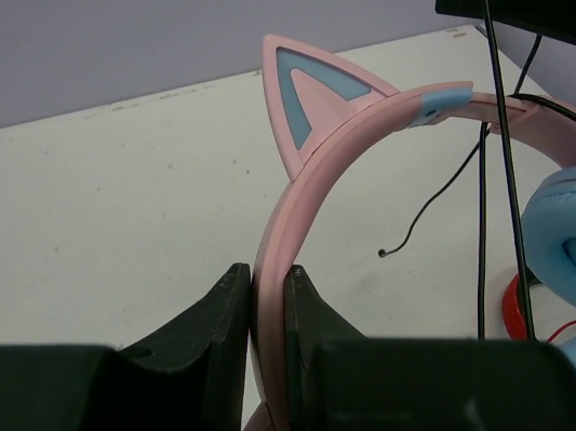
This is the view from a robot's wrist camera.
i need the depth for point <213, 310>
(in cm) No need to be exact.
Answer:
10
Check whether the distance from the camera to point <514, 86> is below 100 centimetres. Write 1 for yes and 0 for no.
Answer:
1
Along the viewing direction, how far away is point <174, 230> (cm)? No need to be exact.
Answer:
52
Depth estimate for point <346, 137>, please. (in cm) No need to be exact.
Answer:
14
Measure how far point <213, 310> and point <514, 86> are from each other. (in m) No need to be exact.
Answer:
0.78
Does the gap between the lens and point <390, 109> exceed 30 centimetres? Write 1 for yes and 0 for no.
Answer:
0
